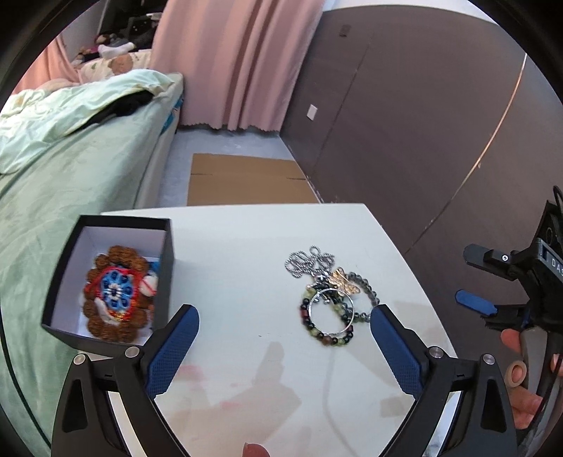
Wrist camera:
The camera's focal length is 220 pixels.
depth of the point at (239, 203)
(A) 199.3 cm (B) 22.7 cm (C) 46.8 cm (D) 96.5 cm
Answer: (D) 96.5 cm
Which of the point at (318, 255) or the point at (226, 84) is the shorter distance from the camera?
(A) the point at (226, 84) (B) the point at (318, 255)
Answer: (B) the point at (318, 255)
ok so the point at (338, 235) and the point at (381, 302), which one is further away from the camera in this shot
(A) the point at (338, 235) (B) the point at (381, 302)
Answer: (A) the point at (338, 235)
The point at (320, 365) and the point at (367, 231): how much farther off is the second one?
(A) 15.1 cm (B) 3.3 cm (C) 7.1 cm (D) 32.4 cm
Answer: (A) 15.1 cm
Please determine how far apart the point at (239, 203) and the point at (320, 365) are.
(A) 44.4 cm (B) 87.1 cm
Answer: (B) 87.1 cm
